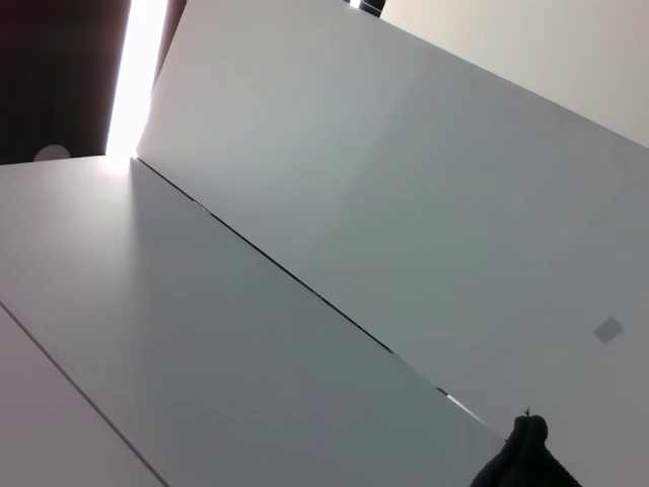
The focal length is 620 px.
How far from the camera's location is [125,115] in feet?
3.229

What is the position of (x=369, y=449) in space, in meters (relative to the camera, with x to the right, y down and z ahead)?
(0.052, 0.204, 0.620)

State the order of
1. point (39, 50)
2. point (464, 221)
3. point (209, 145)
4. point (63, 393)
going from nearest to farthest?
point (63, 393) < point (464, 221) < point (209, 145) < point (39, 50)

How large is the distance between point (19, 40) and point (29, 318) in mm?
1302

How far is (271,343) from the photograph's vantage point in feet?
2.316

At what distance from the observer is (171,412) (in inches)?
22.02

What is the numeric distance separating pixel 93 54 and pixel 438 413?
5.407ft

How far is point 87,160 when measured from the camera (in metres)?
0.929

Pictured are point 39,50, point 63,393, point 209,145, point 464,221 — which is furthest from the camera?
point 39,50

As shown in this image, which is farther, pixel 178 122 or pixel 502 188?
pixel 178 122

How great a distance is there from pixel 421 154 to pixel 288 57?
22.8 cm

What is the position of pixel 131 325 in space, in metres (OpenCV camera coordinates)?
(-0.192, 0.082, 0.640)

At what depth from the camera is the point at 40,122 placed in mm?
1847

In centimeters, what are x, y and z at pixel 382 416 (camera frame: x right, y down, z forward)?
(7.1, 18.5, 67.2)

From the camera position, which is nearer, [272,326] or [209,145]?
[272,326]

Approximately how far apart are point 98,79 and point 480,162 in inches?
63.69

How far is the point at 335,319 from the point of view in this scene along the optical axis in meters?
0.805

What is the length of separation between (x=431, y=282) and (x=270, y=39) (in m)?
0.385

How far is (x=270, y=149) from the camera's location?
851 millimetres

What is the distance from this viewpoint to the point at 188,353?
636 mm

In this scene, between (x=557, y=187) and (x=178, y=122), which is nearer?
(x=557, y=187)

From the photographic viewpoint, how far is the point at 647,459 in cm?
64.7

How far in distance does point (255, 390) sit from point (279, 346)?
0.089 meters
